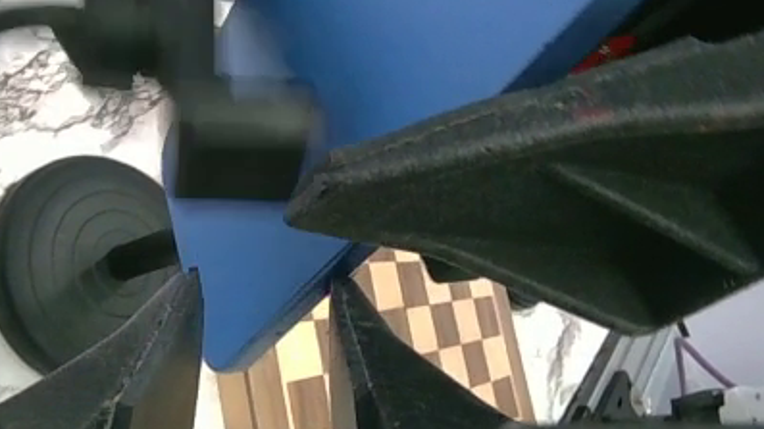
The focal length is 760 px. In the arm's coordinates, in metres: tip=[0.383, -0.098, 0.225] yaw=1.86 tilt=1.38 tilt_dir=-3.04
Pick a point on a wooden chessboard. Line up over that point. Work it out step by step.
Wooden chessboard: pixel (458, 324)
Going straight down, the gripper lands at: (263, 294)
Error right in the image ~ 0.349 m
Error up in the image ~ 0.096 m, ignoring height (the point only appears below the landing spot because of the viewpoint)
Image right, in the arm's axes = (cos(yaw), sin(yaw)) = (cos(1.86), sin(1.86)) = (-0.285, 0.958)
Image up, in the arm's axes = (-sin(yaw), cos(yaw)) = (-0.958, -0.285)
Move = error right * image right + error up * image up = 0.349 * (-0.285, 0.958) + 0.096 * (-0.958, -0.285) = (-0.191, 0.307) m
New position = tip + move = (0.383, -0.098) + (-0.191, 0.307) = (0.192, 0.209) m
Distance to move = sqrt((-0.191)**2 + 0.307**2) = 0.362 m
Lined up before moving (within 0.02 m)? 0.362 >= 0.02, so no
